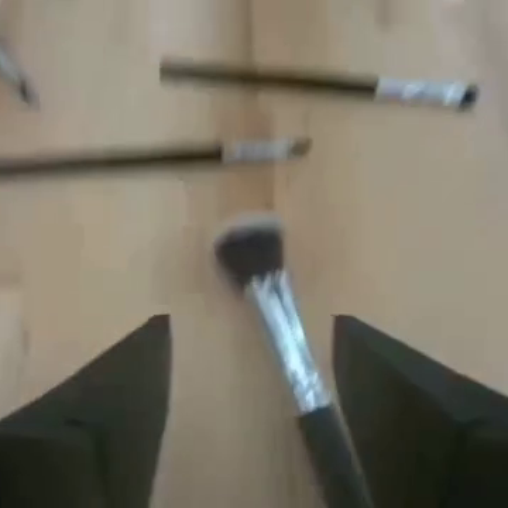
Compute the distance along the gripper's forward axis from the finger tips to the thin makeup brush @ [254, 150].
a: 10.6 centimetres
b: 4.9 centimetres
a
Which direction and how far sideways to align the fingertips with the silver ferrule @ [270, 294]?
1.0 centimetres to the right
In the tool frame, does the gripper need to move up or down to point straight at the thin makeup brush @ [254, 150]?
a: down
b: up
b
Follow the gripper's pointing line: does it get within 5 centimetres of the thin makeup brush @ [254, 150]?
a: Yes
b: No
a
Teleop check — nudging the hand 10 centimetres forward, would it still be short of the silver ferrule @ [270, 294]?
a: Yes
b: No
b
